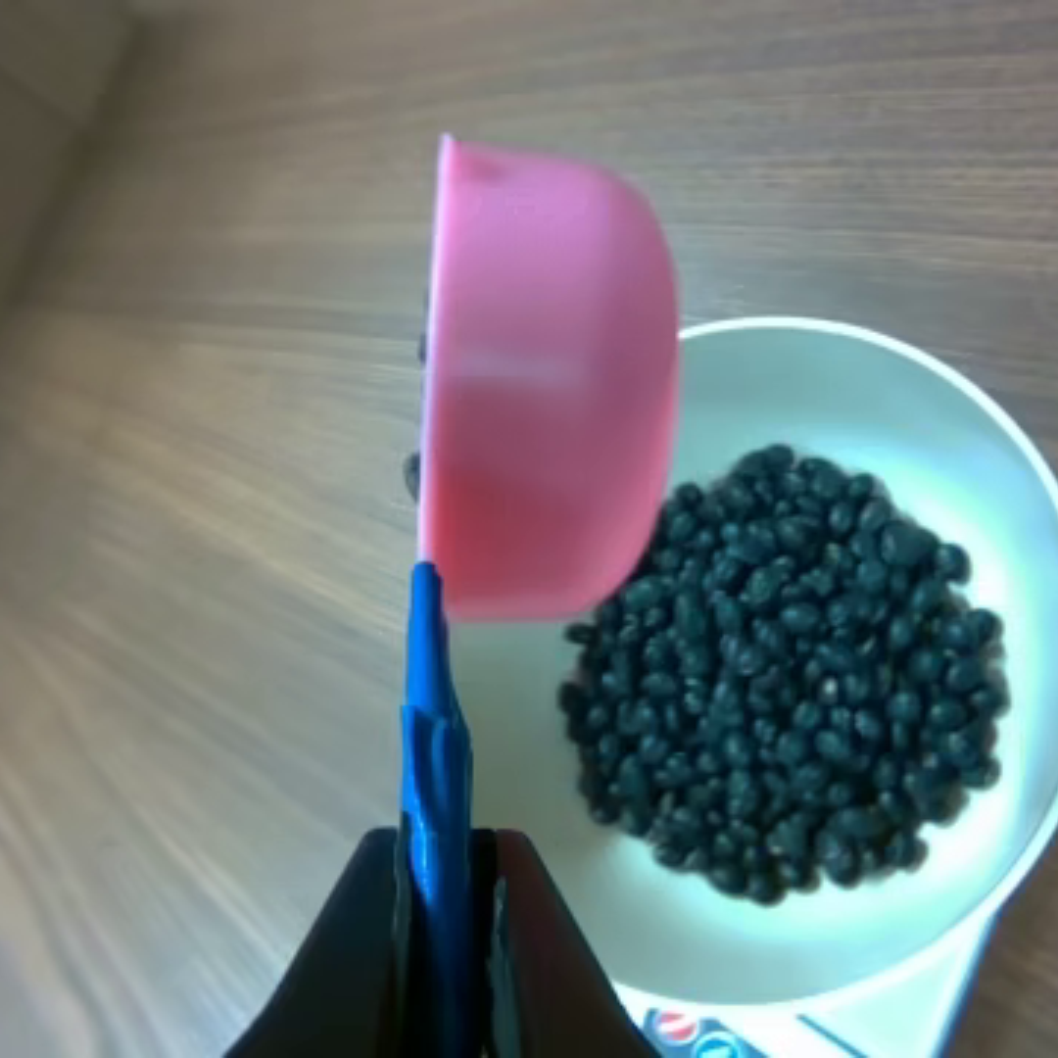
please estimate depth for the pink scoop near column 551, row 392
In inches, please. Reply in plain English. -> The pink scoop near column 551, row 392 sits 4.6in from the camera.
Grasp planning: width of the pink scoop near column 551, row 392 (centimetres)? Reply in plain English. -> The pink scoop near column 551, row 392 has a width of 3.2cm.
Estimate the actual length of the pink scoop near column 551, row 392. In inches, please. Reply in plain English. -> The physical length of the pink scoop near column 551, row 392 comes to roughly 2.4in.
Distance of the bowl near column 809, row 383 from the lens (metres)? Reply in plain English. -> From the lens, the bowl near column 809, row 383 is about 0.248m away.
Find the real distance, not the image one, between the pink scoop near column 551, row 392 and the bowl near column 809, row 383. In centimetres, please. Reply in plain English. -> The straight-line distance between the pink scoop near column 551, row 392 and the bowl near column 809, row 383 is 15.6cm.
